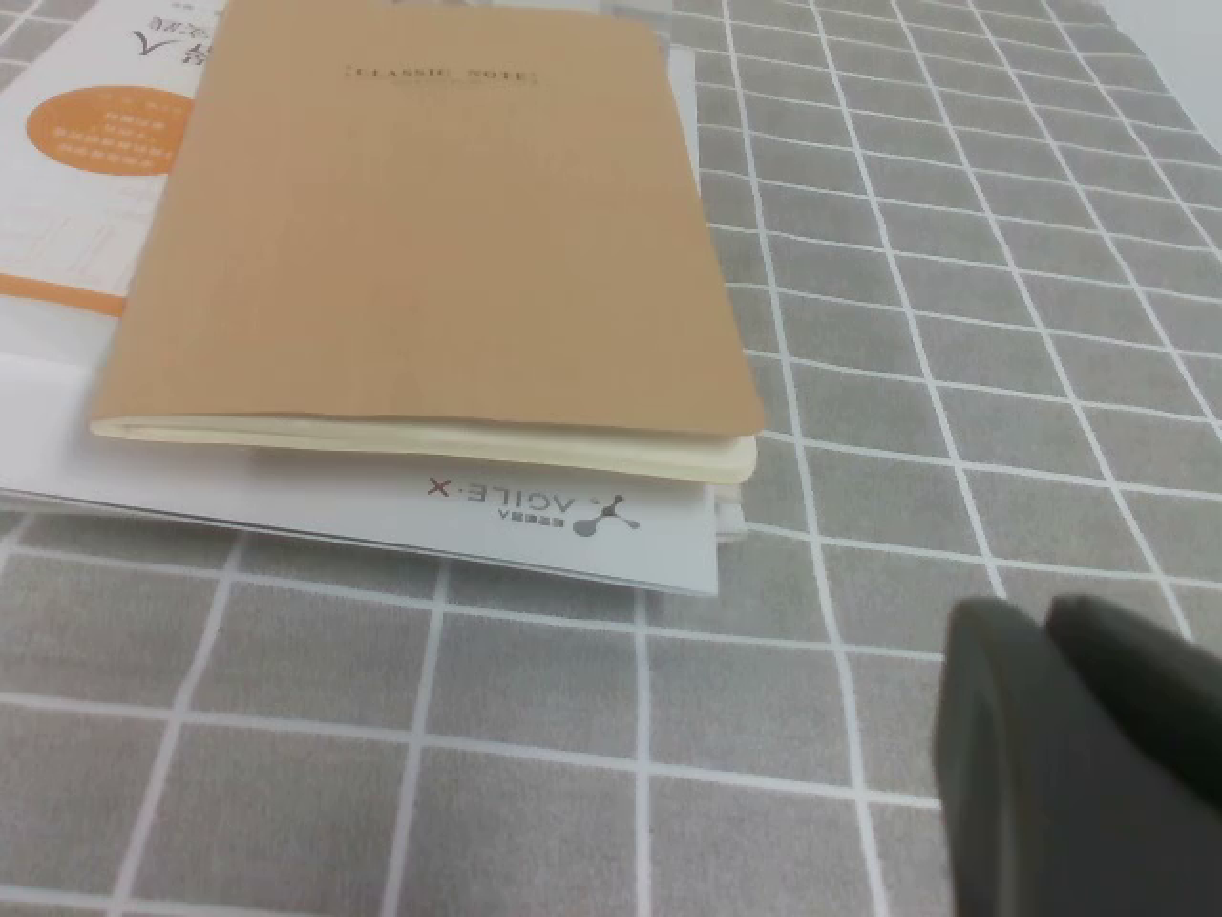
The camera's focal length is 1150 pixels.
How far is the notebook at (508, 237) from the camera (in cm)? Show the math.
Physical size ≈ 13.8 cm
Opposite edges: (159, 209), (715, 254)
Apparent size = sqrt((715 - 159)^2 + (254 - 209)^2) = 558 px
Depth = focal length * physical size / apparent size = 1150 * 13.8 / 558 = 28.4 cm
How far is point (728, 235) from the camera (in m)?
0.41
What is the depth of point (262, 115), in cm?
32.0
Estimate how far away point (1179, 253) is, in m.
0.46
